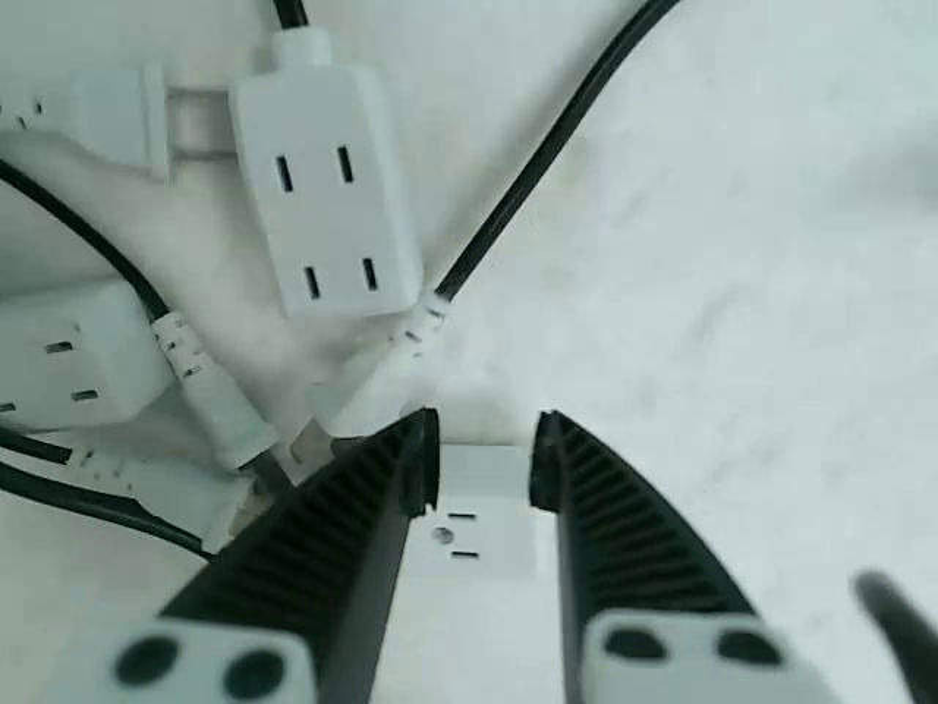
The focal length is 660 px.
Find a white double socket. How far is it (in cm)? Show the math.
Location: (326, 206)
Edges: (290, 31), (354, 317)
Span in the image = √((354 − 290)² + (317 − 31)²) = 293 px
Physical span ≈ 5.2 cm
Depth = focal length × physical span / span in the image = 660 × 5.2 / 293 = 11.7 cm
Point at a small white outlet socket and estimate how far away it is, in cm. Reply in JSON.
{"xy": [478, 531], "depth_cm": 15.4}
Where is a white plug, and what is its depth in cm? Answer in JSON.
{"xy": [101, 112], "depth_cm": 13.0}
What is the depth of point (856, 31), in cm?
13.1
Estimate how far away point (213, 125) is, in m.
0.137
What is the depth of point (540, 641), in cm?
19.5
